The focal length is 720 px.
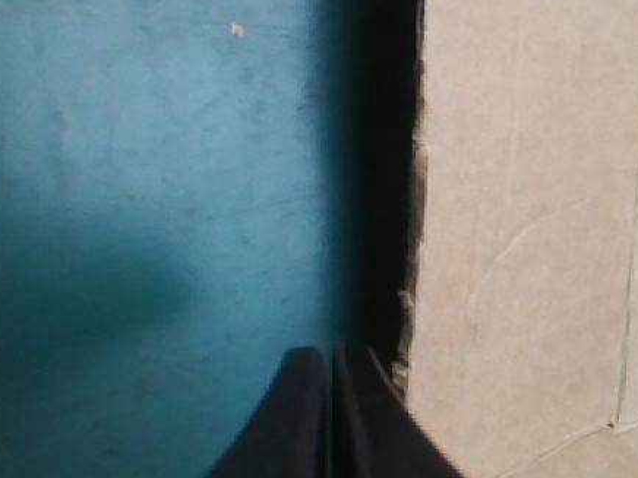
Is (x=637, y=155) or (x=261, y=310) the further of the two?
(x=637, y=155)

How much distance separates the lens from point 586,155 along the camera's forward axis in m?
0.211

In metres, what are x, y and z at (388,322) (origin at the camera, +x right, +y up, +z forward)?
(0.018, -0.022, 0.188)

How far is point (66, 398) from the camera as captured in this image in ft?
0.500

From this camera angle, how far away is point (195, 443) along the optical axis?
168 mm

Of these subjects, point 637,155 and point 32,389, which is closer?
point 32,389

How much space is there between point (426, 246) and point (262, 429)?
10.4cm

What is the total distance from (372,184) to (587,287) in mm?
84

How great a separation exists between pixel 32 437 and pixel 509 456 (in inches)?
5.22

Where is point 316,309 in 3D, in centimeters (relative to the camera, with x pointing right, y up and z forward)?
(-0.1, -1.7, 17.7)

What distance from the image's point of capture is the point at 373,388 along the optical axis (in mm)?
101

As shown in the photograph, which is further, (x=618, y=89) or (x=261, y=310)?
(x=618, y=89)

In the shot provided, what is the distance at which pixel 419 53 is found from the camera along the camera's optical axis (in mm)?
176

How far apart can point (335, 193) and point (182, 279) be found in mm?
42

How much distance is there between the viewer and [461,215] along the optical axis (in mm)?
191

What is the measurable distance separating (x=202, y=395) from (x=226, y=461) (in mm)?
85

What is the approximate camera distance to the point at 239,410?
172mm

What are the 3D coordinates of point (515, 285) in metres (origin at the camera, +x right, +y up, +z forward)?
(0.056, -0.013, 0.205)

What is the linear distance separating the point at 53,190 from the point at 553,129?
135 mm

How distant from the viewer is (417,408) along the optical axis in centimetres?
19.4

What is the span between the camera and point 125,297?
15.5cm
